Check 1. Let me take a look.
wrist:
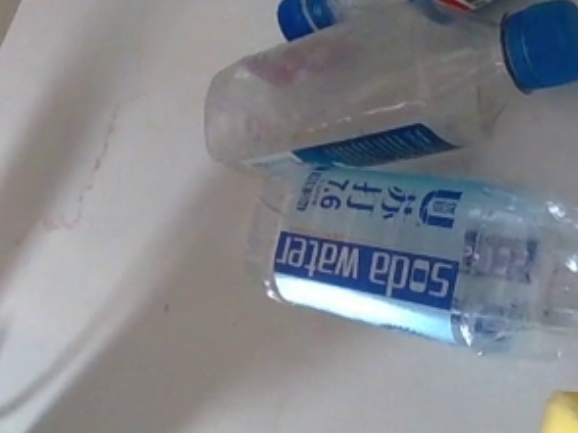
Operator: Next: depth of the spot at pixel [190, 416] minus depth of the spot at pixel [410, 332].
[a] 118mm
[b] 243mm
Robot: [a] 118mm
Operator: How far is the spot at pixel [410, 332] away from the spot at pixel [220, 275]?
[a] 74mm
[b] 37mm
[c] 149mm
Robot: [c] 149mm
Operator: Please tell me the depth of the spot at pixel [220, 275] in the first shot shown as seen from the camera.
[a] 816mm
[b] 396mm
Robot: [b] 396mm
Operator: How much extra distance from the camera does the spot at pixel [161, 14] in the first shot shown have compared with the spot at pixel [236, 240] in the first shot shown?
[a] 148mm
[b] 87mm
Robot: [b] 87mm
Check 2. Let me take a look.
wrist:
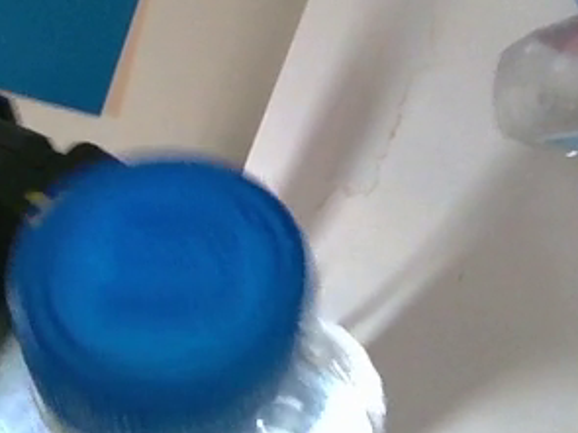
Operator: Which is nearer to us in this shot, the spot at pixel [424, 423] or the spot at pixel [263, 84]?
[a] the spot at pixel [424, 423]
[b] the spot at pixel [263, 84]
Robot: [a] the spot at pixel [424, 423]
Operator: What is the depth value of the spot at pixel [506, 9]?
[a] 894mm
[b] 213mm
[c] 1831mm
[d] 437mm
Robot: [d] 437mm
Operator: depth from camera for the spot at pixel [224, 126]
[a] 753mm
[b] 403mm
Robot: [a] 753mm
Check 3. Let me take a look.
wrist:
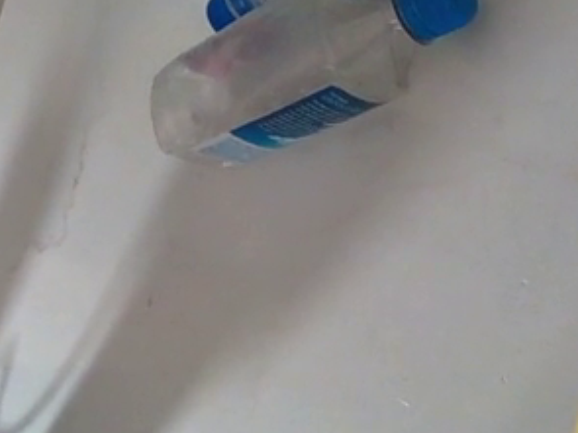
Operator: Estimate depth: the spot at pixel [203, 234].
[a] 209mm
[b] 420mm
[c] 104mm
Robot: [b] 420mm
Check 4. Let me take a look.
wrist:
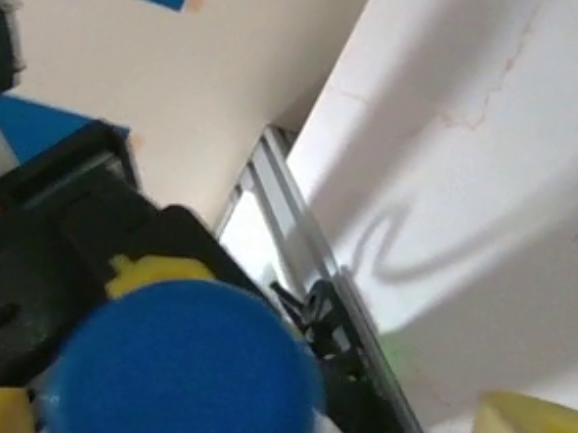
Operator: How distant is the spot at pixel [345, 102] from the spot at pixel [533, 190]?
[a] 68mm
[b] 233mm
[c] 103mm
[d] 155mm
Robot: [b] 233mm
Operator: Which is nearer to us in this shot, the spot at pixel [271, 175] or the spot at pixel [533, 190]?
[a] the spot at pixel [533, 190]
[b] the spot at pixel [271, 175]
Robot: [a] the spot at pixel [533, 190]
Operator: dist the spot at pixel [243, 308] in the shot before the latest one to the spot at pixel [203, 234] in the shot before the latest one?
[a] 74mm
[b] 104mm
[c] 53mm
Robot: [c] 53mm
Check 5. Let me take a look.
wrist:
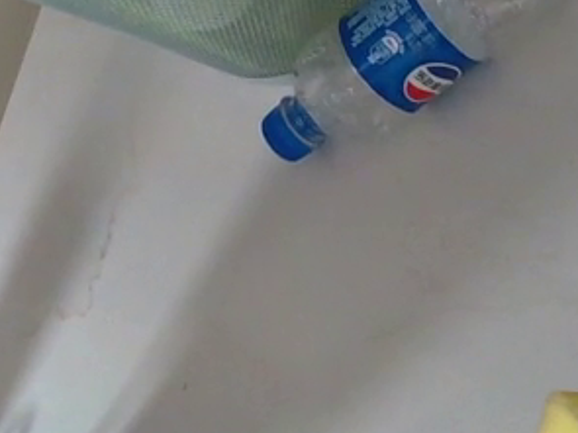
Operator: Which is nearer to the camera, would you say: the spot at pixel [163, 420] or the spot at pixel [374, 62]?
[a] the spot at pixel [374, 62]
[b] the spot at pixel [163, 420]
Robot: [a] the spot at pixel [374, 62]
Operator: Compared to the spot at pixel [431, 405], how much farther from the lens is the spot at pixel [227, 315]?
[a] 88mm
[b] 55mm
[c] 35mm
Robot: [a] 88mm
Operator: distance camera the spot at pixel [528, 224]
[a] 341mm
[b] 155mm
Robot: [a] 341mm
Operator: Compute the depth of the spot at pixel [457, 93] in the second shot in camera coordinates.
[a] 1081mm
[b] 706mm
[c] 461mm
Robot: [c] 461mm
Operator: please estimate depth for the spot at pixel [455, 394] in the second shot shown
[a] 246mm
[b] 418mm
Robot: [b] 418mm
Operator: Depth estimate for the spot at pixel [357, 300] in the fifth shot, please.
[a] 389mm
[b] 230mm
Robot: [a] 389mm
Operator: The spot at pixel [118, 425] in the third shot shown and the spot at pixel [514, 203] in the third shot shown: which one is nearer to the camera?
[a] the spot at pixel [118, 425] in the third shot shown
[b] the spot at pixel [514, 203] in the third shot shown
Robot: [b] the spot at pixel [514, 203] in the third shot shown
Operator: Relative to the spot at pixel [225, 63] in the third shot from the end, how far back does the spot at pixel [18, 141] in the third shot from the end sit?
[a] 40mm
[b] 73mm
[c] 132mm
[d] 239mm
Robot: [d] 239mm
